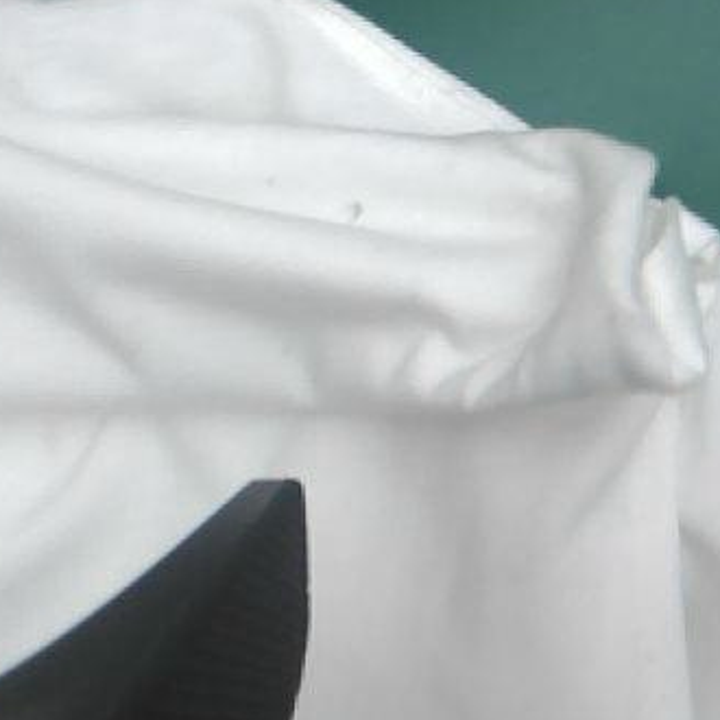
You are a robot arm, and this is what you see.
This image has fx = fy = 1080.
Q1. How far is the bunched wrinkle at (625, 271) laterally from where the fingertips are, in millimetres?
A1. right: 13 mm

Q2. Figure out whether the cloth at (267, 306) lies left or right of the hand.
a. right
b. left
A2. b

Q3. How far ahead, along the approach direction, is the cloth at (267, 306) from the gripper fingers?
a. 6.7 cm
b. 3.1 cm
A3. a

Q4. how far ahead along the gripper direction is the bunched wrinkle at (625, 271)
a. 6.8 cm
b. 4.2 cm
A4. b

